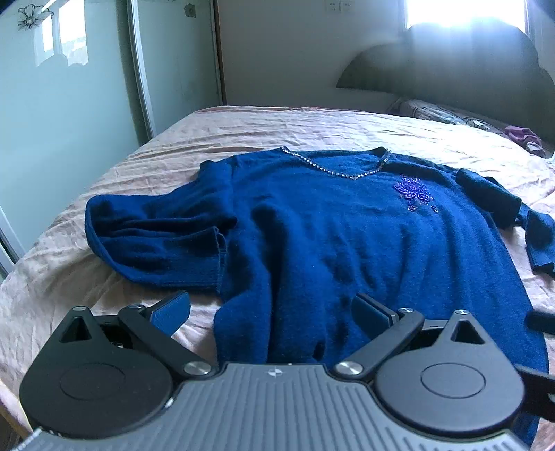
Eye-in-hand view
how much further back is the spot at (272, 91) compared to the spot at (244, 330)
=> 126.7 cm
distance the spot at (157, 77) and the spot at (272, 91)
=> 77.9 cm
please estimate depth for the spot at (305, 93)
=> 140.0 cm
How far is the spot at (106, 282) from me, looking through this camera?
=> 21.4 cm
